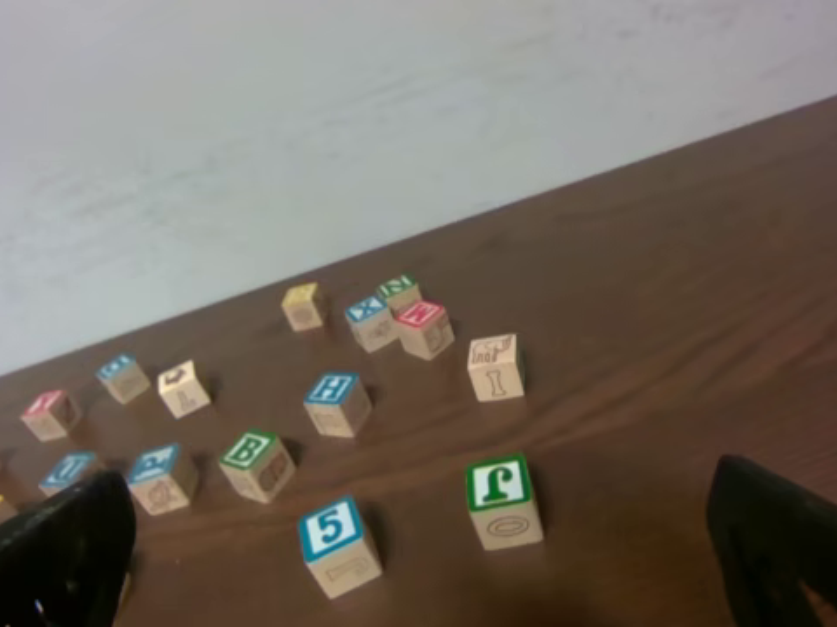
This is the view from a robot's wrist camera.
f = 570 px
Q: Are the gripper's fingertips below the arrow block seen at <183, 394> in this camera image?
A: yes
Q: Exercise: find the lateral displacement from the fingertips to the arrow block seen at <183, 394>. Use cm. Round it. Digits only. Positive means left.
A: +18
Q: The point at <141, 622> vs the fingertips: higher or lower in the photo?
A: lower
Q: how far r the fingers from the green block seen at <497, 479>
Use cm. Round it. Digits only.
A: 19
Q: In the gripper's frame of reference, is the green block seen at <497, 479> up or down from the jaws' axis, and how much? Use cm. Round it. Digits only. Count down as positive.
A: +12
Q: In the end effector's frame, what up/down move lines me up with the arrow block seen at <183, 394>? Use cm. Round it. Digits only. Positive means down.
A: +18
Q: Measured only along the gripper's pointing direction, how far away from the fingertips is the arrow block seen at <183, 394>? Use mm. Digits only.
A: 309
